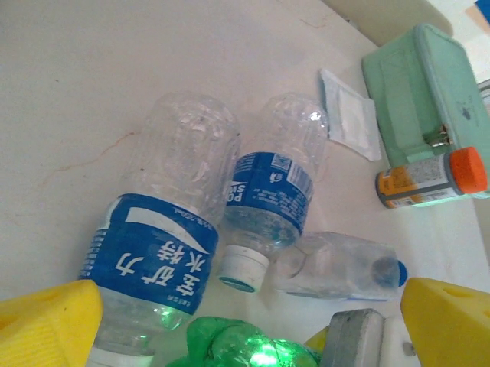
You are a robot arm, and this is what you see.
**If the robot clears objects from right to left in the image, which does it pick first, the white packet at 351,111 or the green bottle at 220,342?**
the white packet

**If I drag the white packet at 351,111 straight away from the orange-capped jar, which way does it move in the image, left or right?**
left

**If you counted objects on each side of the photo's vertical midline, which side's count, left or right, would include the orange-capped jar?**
right

